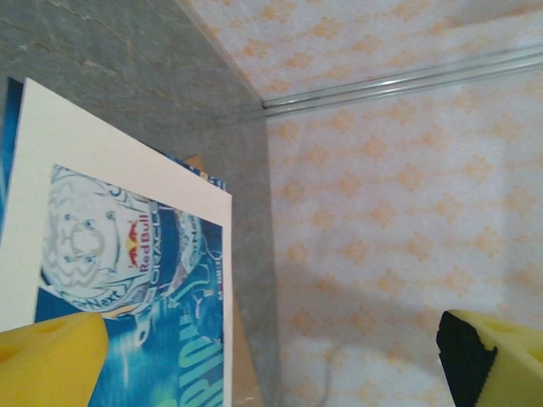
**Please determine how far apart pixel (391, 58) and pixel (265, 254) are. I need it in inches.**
about 17.1 in

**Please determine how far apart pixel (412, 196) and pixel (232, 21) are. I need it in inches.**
about 18.4 in

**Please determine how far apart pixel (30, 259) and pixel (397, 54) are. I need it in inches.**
about 25.1 in

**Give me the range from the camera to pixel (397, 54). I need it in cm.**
about 60.7 cm

